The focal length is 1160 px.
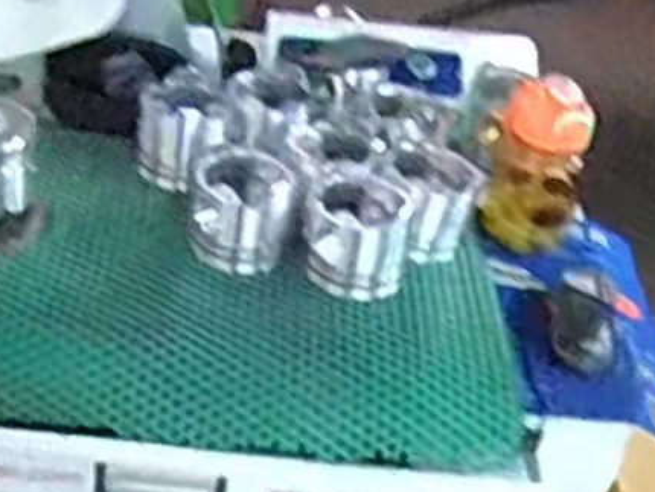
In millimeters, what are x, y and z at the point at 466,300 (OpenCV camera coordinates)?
(126, 50, 1074)

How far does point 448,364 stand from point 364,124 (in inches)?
10.23

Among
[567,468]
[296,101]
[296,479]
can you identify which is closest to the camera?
[296,479]

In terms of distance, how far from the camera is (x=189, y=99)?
1164mm

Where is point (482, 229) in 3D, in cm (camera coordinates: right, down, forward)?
(15.4, -1.7, 117.9)

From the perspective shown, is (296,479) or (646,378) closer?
(296,479)

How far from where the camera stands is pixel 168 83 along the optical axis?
3.820ft

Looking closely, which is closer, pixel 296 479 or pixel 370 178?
pixel 296 479

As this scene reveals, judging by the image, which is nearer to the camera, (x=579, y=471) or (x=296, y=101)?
(x=579, y=471)

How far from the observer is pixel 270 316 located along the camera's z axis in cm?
108.3

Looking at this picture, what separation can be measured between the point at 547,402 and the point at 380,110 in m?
0.349

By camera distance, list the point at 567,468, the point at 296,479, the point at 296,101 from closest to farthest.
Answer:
the point at 296,479 < the point at 567,468 < the point at 296,101

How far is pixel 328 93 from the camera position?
1.253 m

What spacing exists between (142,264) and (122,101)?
0.257 m

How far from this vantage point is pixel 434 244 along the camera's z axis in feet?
3.685

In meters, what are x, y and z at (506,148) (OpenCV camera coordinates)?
(0.182, -0.100, 1.205)

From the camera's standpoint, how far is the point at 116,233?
1100 millimetres

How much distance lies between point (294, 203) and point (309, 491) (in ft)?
0.849

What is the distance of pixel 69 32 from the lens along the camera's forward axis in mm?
1200

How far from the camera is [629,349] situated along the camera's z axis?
107.0 cm

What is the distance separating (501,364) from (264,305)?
0.222m

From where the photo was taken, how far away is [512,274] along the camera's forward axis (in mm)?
1108

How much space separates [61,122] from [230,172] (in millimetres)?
301
